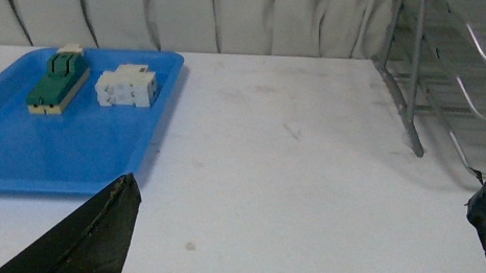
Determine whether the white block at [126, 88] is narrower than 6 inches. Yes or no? Yes
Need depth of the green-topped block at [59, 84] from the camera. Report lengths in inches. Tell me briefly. In this image, the depth of the green-topped block at [59, 84] is roughly 23.3 inches.
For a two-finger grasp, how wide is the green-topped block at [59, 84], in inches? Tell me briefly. The width of the green-topped block at [59, 84] is 2.1 inches.
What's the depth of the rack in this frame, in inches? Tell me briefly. Seen from the camera, the rack lies at a depth of 20.7 inches.
